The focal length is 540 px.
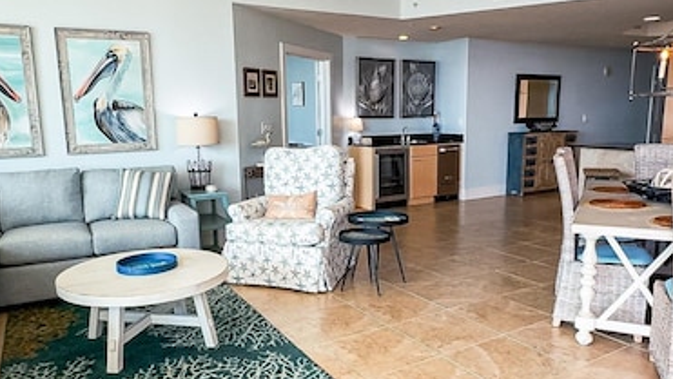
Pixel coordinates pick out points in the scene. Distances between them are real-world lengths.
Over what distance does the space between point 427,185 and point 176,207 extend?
4.32 metres

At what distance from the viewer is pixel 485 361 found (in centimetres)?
287

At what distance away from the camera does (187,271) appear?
10.0 ft

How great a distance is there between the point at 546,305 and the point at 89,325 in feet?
9.84

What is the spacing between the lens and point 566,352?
9.75 feet

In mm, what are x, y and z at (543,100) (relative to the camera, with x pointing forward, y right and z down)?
(8715, 3328, -1419)

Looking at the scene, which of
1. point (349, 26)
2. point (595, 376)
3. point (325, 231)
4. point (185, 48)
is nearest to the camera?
point (595, 376)

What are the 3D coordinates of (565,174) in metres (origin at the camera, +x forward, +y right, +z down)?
(3.27, 1.39, -0.08)

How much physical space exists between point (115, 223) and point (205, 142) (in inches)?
43.1

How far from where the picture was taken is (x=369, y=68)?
771 centimetres

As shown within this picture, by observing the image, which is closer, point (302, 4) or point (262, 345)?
point (262, 345)

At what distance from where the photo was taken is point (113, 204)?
4279 mm

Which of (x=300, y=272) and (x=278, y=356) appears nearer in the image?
(x=278, y=356)

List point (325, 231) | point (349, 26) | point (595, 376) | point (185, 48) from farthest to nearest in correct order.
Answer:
point (349, 26) > point (185, 48) > point (325, 231) > point (595, 376)

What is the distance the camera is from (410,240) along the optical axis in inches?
223

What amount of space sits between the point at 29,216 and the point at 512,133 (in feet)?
22.3

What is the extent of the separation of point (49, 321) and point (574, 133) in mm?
8058

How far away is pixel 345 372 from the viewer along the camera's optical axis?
277 cm

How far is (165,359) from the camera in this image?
2920 millimetres

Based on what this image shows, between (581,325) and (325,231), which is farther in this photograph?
(325,231)

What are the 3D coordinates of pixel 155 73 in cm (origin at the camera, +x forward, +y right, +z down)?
(483, -162, -103)

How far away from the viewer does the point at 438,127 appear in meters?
8.24

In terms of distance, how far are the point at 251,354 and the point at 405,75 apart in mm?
5878
